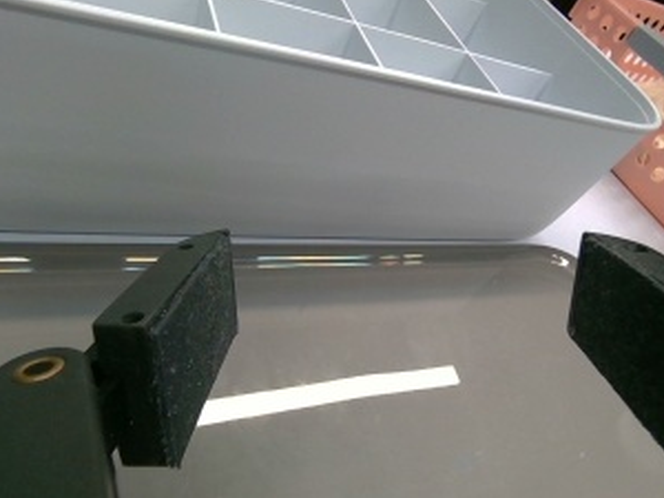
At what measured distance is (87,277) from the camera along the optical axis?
0.478ft

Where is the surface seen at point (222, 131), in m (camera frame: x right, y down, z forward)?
(-0.030, -0.032, 0.135)

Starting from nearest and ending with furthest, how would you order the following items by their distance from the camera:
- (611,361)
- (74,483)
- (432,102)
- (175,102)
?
(74,483), (611,361), (175,102), (432,102)

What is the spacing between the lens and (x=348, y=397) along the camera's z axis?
0.151 m

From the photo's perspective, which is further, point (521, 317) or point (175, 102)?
point (521, 317)

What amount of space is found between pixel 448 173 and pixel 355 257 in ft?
0.158

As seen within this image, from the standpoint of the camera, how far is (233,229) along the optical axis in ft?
0.560

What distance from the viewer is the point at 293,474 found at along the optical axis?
13.0cm

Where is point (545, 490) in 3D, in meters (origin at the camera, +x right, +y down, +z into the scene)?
(0.070, 0.079, 0.153)

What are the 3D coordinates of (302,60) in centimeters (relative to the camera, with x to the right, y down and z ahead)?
(-0.7, -4.8, 12.2)

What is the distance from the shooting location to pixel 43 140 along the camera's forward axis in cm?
12.4

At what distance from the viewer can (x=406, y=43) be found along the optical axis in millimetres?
216

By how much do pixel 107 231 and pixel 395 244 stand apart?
0.108 m

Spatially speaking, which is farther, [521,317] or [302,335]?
[521,317]

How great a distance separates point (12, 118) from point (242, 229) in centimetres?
7.4

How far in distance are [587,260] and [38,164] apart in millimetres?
136

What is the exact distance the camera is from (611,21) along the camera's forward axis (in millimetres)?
327

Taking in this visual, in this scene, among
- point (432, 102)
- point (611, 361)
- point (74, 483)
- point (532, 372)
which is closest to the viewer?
point (74, 483)

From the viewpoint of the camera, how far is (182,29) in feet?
0.360

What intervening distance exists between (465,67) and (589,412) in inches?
6.40

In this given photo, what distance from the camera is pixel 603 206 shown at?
0.302 meters

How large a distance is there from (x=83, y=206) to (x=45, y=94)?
0.131 ft

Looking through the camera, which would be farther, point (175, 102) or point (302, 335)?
point (302, 335)
